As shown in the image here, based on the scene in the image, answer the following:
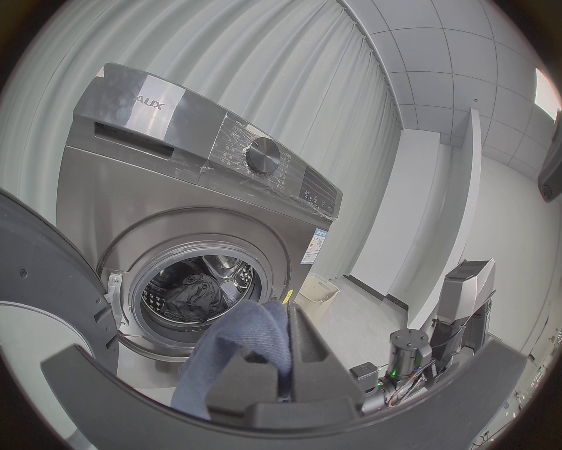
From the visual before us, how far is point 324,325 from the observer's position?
103.6cm

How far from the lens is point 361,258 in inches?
91.36

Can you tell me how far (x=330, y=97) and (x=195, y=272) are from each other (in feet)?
4.621

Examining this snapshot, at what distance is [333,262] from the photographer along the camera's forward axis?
1841 mm

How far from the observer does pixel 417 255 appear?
6.173 ft

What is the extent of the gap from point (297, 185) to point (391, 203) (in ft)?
8.390

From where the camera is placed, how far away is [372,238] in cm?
225.9

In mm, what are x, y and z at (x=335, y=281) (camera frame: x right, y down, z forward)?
(803, 851, 2092)

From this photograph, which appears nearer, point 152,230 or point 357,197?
point 152,230

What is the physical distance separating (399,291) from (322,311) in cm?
206.8

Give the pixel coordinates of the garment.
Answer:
(246, 340)

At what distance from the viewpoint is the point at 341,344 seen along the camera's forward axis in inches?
33.84

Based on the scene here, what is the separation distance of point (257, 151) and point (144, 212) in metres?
0.189

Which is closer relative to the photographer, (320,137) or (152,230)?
(152,230)

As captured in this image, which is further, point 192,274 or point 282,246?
point 192,274

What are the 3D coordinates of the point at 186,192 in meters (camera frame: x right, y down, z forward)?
(-0.136, -0.045, 0.194)

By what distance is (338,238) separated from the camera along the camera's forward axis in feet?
5.450

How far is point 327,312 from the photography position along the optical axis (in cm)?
123.8
